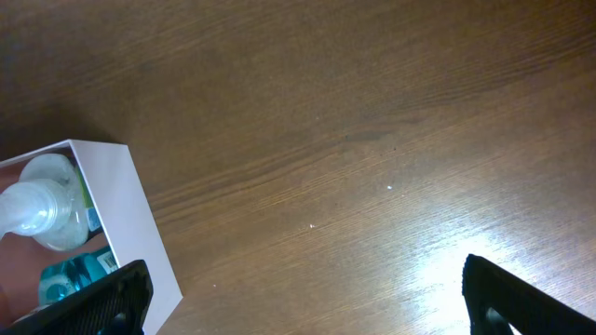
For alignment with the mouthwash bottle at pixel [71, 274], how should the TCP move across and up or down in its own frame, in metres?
You'd move 0.18 metres left and 0.10 metres down.
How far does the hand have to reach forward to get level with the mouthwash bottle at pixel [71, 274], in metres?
0.10 metres forward.
